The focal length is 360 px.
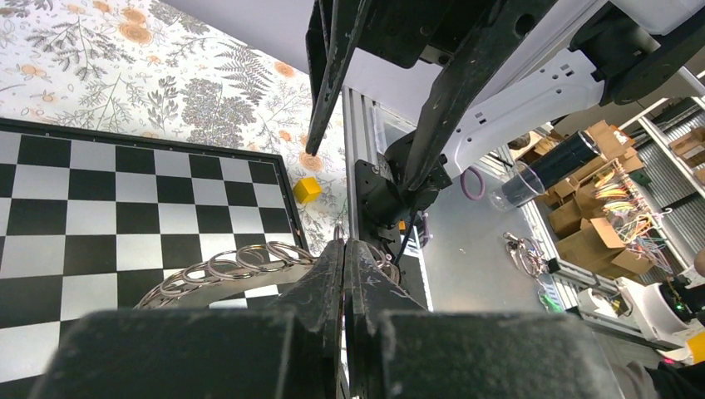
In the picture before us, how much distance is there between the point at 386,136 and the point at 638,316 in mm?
718

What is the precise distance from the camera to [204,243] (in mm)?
359

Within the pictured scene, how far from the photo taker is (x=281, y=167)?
1.572 ft

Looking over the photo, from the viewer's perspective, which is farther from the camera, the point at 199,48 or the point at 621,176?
the point at 621,176

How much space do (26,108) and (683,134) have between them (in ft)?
14.438

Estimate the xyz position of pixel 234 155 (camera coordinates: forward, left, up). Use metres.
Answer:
(0.447, 0.150, 0.060)

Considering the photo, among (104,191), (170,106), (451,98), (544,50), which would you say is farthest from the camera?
(544,50)

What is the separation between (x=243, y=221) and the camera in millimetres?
398

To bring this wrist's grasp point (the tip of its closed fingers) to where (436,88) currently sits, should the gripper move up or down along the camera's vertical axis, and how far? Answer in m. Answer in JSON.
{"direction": "up", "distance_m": 0.073}

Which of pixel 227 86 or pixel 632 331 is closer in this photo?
pixel 227 86

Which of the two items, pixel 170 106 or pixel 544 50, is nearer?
pixel 170 106

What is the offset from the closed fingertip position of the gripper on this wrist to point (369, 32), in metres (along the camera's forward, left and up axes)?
(0.037, -0.010, 0.108)

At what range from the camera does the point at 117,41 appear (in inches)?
18.59

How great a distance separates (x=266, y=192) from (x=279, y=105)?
0.210 meters

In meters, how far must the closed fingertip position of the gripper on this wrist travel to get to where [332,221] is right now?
0.357

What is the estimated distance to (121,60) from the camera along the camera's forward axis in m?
0.459

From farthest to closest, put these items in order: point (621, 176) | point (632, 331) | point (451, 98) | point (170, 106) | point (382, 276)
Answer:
point (621, 176) → point (632, 331) → point (170, 106) → point (451, 98) → point (382, 276)

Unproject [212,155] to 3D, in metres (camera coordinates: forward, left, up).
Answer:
(0.427, 0.170, 0.057)

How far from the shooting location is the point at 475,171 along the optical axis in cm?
80.6

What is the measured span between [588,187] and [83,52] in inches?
137.40

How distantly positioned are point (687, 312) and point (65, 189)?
114.7cm

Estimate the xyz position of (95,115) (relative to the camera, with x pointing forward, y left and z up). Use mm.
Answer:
(395, 289, 98)

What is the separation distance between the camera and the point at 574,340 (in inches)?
1.25

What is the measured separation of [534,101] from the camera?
0.409 meters

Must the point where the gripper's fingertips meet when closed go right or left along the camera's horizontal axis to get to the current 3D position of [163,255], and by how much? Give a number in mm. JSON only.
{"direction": "left", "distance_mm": 175}

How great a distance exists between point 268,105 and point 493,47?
1.573 ft

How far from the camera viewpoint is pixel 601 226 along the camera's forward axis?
8.370ft
